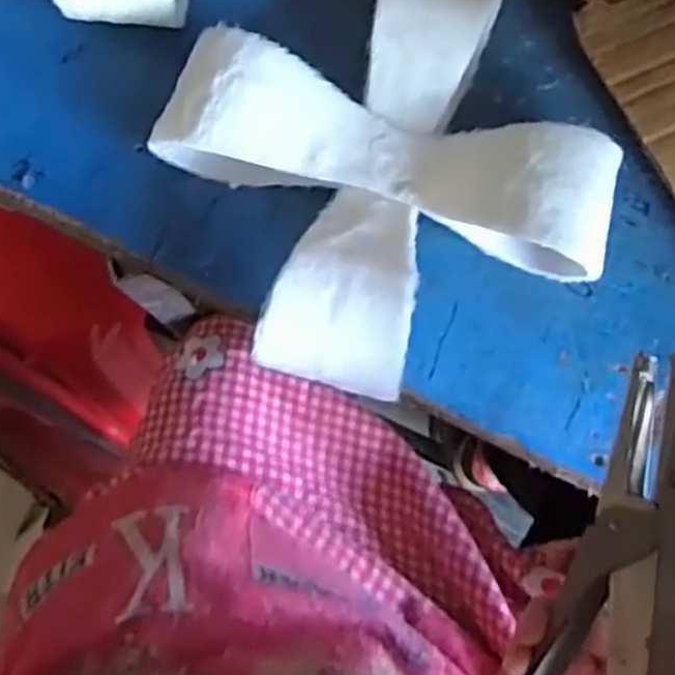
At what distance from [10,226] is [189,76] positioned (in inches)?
12.46

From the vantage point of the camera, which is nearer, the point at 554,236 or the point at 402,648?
the point at 554,236

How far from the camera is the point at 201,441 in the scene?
0.58 m

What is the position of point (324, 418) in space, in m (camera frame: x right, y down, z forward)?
(-0.007, 0.052, 0.605)

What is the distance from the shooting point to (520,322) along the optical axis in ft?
1.58

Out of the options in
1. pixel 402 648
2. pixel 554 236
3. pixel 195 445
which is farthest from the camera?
pixel 195 445

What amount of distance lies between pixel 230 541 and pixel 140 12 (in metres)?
0.33

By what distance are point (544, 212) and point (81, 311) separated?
17.41 inches

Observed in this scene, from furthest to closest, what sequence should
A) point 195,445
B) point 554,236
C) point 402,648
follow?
1. point 195,445
2. point 402,648
3. point 554,236

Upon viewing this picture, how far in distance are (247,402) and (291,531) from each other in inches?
3.89

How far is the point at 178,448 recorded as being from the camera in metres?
0.58

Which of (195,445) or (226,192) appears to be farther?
(195,445)

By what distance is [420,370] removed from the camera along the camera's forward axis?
47.7 cm

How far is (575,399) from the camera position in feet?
1.55

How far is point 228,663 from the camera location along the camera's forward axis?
47.9 cm

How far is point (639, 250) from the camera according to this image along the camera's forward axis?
0.48 metres

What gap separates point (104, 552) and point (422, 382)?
0.21 metres

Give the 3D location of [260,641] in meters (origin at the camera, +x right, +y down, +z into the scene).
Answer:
(-0.040, 0.162, 0.499)

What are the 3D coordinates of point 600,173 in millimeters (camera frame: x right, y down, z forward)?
(151, -95, 440)

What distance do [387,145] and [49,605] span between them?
0.33 metres

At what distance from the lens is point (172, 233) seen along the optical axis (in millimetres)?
496

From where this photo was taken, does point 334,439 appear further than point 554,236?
Yes

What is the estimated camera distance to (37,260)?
0.71m
